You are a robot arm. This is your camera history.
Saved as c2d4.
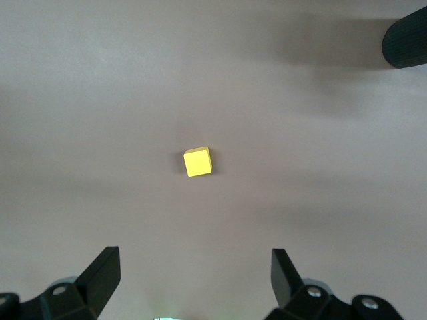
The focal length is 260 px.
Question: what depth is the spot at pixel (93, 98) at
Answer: 55 centimeters

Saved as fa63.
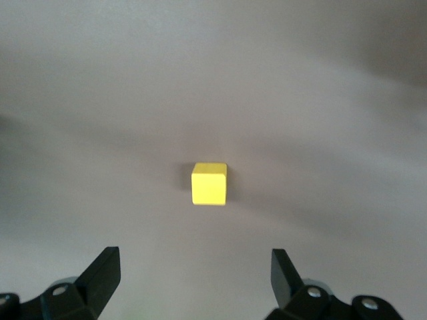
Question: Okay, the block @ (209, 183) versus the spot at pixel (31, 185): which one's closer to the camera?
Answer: the block @ (209, 183)

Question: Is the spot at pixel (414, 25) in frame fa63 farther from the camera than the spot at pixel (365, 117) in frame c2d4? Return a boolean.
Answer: false

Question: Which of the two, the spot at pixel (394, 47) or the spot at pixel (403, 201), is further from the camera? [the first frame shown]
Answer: the spot at pixel (403, 201)

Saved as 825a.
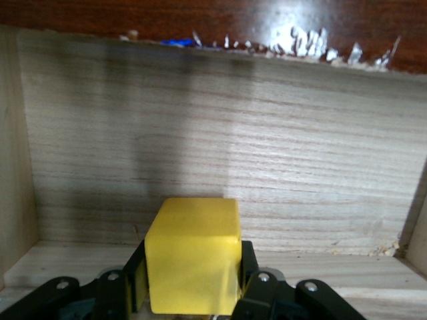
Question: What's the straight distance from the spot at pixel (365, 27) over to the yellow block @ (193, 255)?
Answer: 12 centimeters

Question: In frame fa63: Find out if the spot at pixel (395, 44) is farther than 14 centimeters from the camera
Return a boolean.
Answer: true

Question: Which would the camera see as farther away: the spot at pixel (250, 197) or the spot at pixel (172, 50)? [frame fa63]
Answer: the spot at pixel (250, 197)

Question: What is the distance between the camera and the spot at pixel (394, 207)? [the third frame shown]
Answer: 21 centimeters

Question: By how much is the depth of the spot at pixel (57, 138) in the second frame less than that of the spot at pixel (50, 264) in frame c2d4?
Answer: 22 centimeters

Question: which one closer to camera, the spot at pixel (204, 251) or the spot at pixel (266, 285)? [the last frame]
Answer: the spot at pixel (266, 285)

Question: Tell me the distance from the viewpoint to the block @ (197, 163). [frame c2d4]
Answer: 53 centimeters

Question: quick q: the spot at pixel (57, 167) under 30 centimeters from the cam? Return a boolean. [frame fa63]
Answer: false

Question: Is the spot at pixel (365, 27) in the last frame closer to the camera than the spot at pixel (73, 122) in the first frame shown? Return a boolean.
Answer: true

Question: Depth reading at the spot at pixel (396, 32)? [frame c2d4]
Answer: 47 centimeters

